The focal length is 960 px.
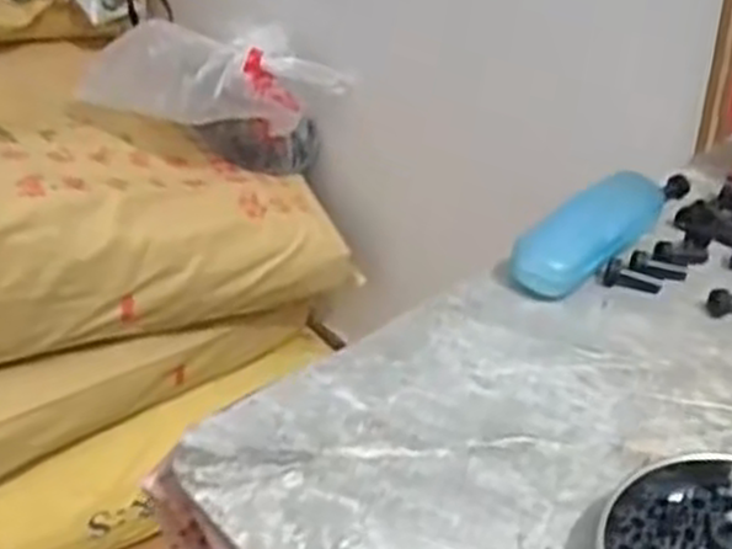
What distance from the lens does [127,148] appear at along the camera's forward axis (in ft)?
4.313

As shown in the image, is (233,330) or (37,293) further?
(233,330)

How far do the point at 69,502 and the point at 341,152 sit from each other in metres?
0.618

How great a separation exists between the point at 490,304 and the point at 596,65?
510 mm

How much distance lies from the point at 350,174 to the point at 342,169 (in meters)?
0.014

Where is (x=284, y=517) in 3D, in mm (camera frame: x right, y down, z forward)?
(-41, 123, 487)

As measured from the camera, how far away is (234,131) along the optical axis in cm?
139.1

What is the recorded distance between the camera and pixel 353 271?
138.9cm

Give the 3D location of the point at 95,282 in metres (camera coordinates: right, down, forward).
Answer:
(-0.335, 0.010, 1.202)

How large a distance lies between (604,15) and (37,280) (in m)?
0.730

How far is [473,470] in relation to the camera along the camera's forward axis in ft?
1.695

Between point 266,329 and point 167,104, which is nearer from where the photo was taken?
point 167,104

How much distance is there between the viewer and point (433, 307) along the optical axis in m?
0.629

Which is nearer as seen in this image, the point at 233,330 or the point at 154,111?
the point at 154,111

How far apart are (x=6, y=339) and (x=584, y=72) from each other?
0.754m

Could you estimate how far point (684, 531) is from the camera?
1.565 feet

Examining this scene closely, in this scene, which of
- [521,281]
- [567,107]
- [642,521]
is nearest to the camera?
[642,521]

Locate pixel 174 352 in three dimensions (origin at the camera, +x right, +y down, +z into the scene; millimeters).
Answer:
(-267, 109, 1350)

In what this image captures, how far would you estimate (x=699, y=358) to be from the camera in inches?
23.67

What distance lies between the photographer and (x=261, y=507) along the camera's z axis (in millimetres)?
491

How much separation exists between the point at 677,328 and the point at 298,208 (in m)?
0.822

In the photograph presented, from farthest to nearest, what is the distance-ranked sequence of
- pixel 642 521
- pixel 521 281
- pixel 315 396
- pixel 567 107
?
pixel 567 107 → pixel 521 281 → pixel 315 396 → pixel 642 521

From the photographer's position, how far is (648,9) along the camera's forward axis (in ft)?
3.396
